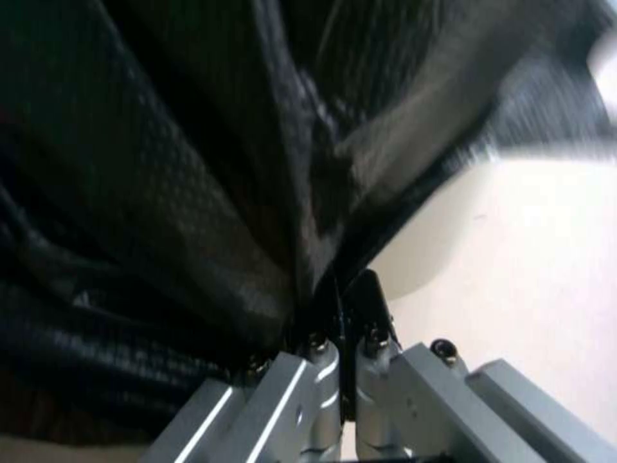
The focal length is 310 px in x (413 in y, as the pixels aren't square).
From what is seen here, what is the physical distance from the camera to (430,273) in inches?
15.13

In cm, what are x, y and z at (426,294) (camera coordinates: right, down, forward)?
(14.4, 5.7, 38.6)

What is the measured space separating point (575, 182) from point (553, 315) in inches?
4.38

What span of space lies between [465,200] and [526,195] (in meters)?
0.062

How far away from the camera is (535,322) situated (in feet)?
1.149

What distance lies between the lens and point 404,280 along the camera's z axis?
1.289 feet

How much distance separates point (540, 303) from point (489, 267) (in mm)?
59

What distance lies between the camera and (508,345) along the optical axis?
35.9 cm

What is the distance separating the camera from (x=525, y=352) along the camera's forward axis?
0.354 m

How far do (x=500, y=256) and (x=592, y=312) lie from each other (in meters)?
0.097

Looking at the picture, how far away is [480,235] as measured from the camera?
0.366 metres

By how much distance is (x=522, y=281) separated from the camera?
354 mm

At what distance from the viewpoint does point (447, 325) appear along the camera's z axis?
380 millimetres

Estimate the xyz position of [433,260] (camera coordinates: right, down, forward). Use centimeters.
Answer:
(15.2, 2.5, 38.3)

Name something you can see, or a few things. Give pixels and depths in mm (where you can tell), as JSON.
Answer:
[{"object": "bin", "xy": [424, 251], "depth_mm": 385}, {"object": "bag", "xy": [193, 161]}]
